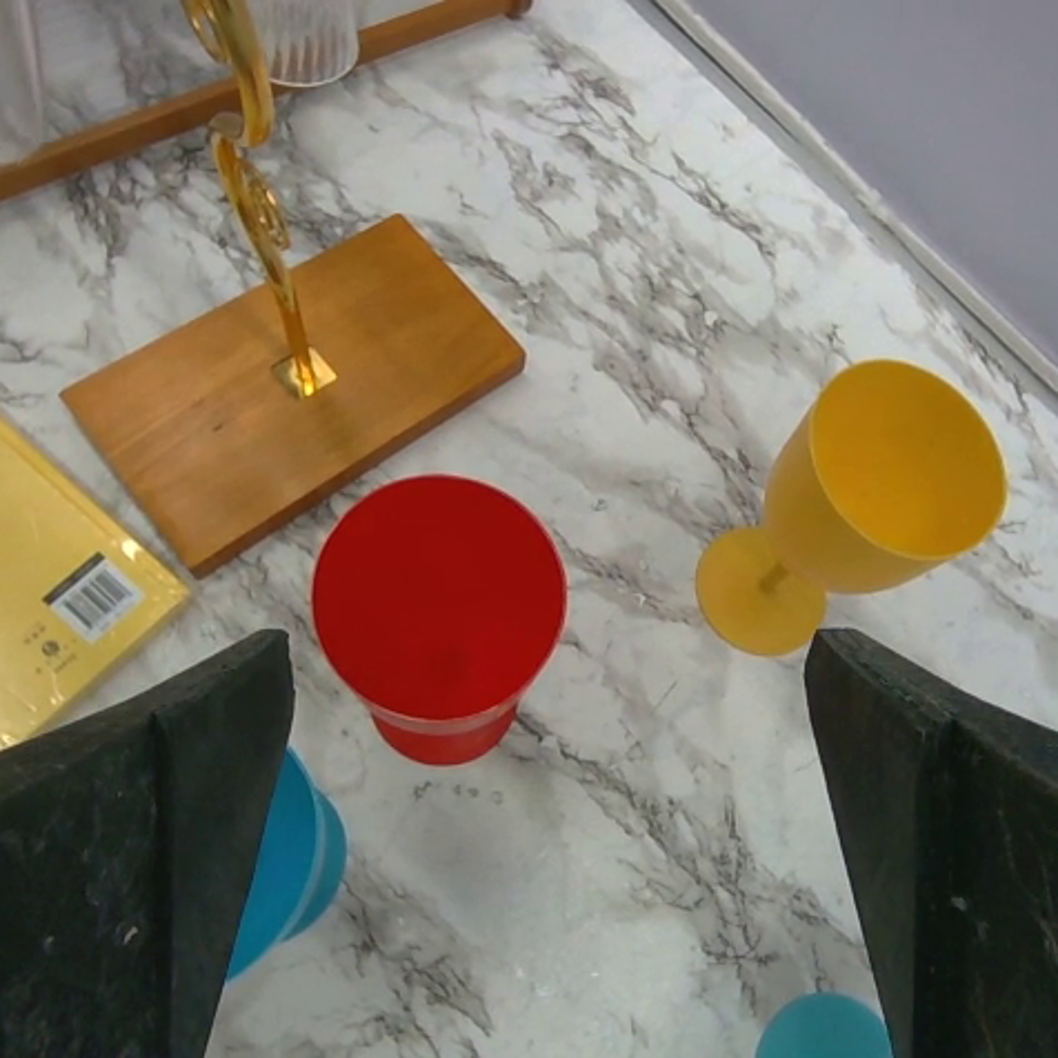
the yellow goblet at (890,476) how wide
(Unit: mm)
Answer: The physical width of the yellow goblet at (890,476) comes out to 73 mm.
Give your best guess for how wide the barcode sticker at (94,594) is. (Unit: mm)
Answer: The barcode sticker at (94,594) is roughly 32 mm across.
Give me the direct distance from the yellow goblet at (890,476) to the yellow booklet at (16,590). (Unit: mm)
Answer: The distance from the yellow goblet at (890,476) to the yellow booklet at (16,590) is 404 mm.
